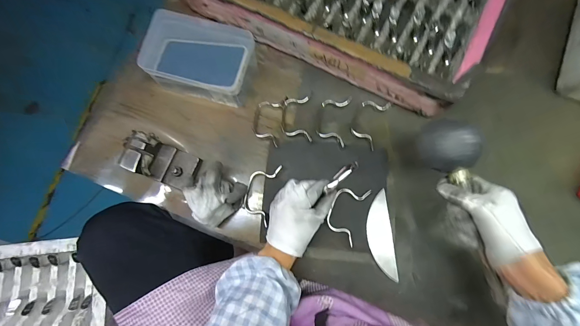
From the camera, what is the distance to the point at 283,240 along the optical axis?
15.84 inches

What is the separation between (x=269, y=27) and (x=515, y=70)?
1.557 feet

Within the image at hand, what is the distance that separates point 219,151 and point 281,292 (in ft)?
0.858

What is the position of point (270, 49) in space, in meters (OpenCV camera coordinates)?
(-0.038, -0.225, 0.549)

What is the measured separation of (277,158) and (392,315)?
318 mm

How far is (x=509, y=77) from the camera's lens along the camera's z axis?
527 millimetres

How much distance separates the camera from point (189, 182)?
423mm

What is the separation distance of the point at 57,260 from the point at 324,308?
50.5 cm

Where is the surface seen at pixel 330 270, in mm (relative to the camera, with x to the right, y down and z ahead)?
(66, 176, 453)

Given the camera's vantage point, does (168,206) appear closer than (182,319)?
No

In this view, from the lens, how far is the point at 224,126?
0.516 metres

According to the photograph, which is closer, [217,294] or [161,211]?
[217,294]

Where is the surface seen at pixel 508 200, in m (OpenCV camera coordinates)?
(0.264, 0.045, 0.334)

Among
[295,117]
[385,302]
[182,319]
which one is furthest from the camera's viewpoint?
[295,117]

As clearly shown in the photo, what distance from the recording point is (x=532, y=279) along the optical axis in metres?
0.300

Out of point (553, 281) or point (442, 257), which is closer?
point (553, 281)

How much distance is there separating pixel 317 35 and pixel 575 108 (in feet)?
1.612

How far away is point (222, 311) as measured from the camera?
0.367 m

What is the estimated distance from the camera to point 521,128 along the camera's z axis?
1.650ft

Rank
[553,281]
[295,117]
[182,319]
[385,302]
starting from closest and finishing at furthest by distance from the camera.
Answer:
[553,281] < [182,319] < [385,302] < [295,117]

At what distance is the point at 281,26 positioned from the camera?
1.538 ft

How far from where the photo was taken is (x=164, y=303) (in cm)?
39.1

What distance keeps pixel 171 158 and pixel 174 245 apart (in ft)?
0.467
